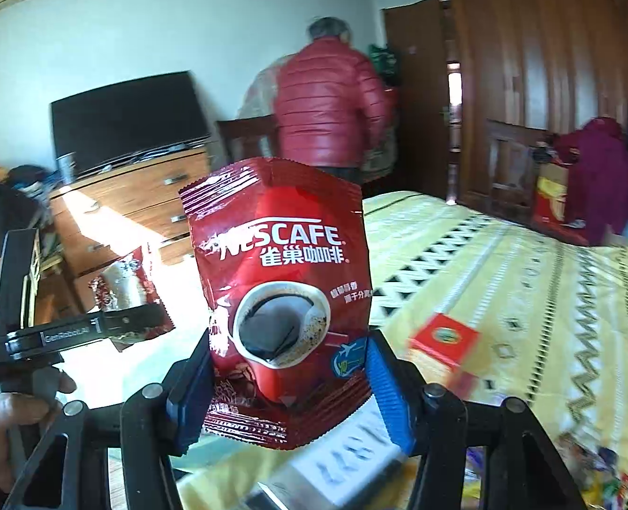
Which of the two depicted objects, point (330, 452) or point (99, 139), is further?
point (99, 139)

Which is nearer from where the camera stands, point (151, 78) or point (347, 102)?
point (347, 102)

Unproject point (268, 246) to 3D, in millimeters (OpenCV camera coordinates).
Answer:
(-15, -3, 95)

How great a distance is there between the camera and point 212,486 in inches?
10.41

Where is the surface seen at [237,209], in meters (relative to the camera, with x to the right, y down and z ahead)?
(-0.027, -0.016, 0.100)

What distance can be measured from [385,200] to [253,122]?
1047 mm

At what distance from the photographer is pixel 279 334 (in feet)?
0.300

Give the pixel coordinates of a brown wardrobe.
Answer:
(544, 79)

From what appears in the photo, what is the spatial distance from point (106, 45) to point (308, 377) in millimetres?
1875

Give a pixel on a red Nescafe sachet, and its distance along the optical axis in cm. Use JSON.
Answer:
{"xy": [281, 287], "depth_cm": 9.3}

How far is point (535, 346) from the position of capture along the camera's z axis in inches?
18.30

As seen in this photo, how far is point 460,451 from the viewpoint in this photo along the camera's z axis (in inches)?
2.02

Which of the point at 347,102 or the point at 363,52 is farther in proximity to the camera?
the point at 363,52

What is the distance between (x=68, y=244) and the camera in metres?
0.902

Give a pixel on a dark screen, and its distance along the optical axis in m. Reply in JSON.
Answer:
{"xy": [125, 112], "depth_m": 1.113}

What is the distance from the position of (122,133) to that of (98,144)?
0.135 meters

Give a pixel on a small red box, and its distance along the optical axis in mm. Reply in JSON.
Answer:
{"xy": [443, 341], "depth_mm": 329}

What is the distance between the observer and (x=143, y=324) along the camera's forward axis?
0.206 meters

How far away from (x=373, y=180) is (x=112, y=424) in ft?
7.093

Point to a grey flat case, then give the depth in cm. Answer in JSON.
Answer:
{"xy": [328, 484], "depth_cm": 19.6}

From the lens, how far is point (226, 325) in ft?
0.300

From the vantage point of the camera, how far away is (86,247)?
0.967m

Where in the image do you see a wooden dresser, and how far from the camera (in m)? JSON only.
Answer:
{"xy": [140, 202], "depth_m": 1.096}
